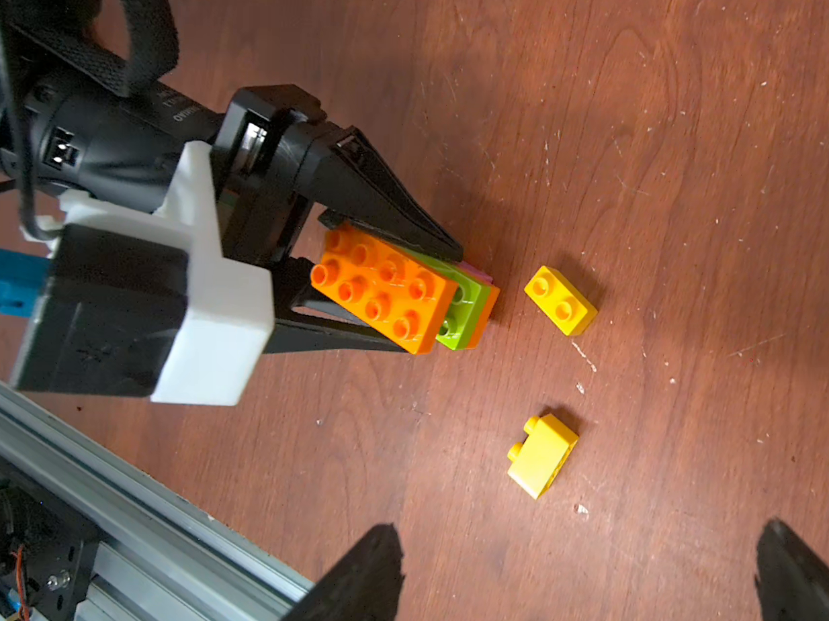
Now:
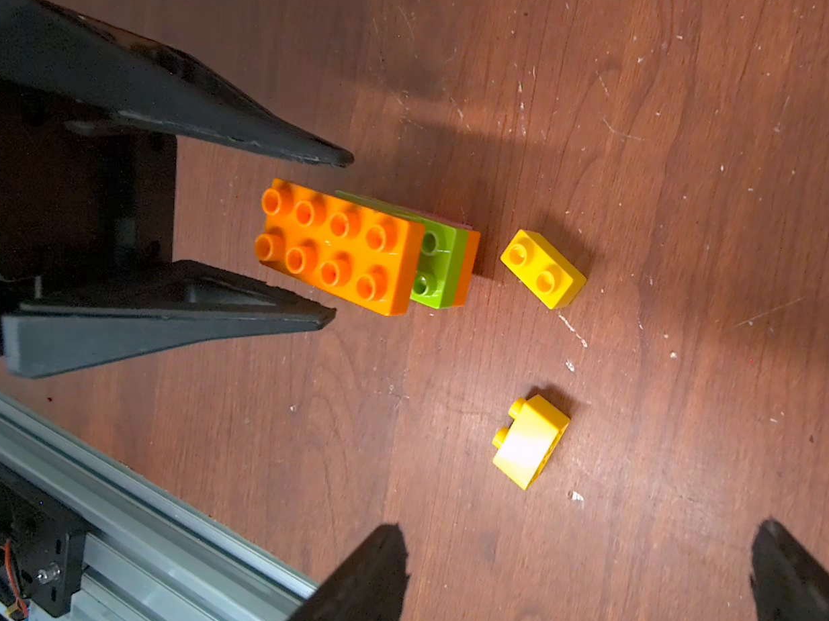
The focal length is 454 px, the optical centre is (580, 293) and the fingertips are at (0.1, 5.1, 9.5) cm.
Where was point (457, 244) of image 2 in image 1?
[479, 296]
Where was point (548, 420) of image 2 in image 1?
[560, 435]
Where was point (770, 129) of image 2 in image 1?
[758, 191]
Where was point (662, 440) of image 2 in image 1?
[661, 458]
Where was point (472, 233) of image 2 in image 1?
[492, 287]
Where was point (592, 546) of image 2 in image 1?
[594, 557]
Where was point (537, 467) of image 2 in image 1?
[547, 481]
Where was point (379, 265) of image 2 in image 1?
[414, 311]
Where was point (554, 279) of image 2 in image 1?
[571, 309]
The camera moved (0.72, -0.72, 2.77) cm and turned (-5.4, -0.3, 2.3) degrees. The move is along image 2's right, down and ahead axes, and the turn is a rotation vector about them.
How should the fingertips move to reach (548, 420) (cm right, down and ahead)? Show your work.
In image 1: (560, 435)
Lens distortion: small
Without the rotation = (560, 435) rotated by (5.4, 0.3, -2.3) degrees = (568, 390)
Parallax in y = 390 − 420 = -30 px
Pixels from centre = 390 − 293 = 97 px
Depth = (focal length × move down − pixels from centre × move ahead) / parallax = (454 × (-0.72) − 97 × 2.77) / (-30) = (-326.88 − 268.69) / (-30) = -595.57 / (-30) = 19.9 cm
Right of the camera ≈ -1.4 cm
Down from the camera ≈ 5.2 cm
From the fingertips = (right, down, depth) − fingertips = (-1.4, 5.2, 19.9) − (0.1, 5.1, 9.5) = (-1.5, 0.1, 10.4) cm
Between the fingers? no
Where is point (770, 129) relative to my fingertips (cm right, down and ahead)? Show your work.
In image 1: (758, 191)
Lens distortion: small
Without the rotation = (758, 191) rotated by (5.4, 0.3, -2.3) degrees = (760, 137)
Parallax in x = 760 − 770 = -10 px
Pixels from centre = 760 − 580 = 180 px
Depth = (focal length × move right − pixels from centre × move ahead) / parallax = (454 × 0.72 − 180 × 2.77) / (-10) = (326.88 − 498.6) / (-10) = -171.72 / (-10) = 17.2 cm
Right of the camera ≈ 7.2 cm
Down from the camera ≈ -5.8 cm
From the fingertips = (right, down, depth) − fingertips = (7.2, -5.8, 17.2) − (0.1, 5.1, 9.5) = (7.1, -10.9, 7.7) cm
Between the fingers? no
